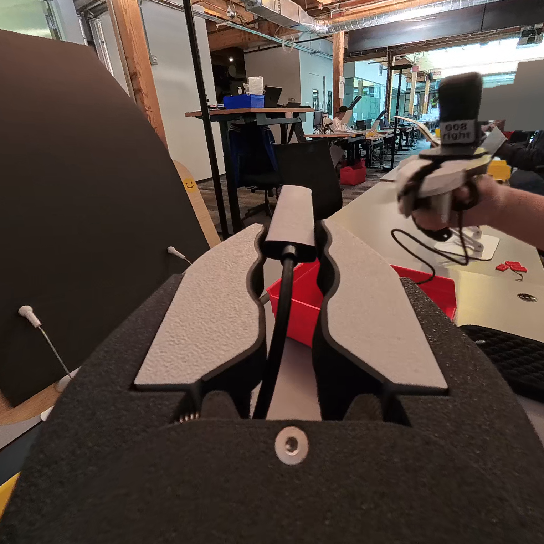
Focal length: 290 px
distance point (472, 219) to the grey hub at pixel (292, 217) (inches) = 13
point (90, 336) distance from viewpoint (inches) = 14
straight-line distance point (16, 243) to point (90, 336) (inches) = 5
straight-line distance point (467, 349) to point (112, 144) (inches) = 19
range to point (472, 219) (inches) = 14
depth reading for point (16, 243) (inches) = 13
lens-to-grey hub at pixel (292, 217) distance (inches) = 5
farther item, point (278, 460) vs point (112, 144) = point (112, 144)
